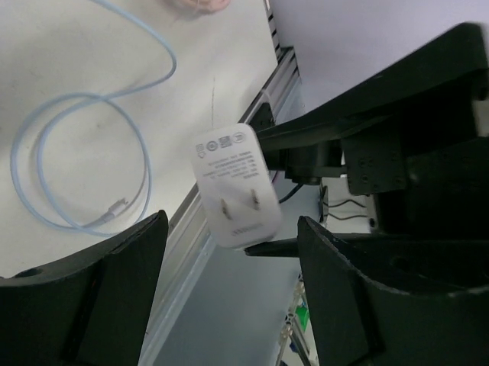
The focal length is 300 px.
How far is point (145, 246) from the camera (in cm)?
11.8
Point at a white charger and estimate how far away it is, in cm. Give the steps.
Location: (240, 201)
Edge pixels: (219, 129), (252, 244)
Size in the image = √((252 - 219)² + (244 - 129)²) = 120 px
Physical size ≈ 5.4 cm
Depth = focal length · physical size / size in the image = 300 · 5.4 / 120 = 13.5 cm
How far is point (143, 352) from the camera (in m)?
0.325
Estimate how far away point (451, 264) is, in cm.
12.0
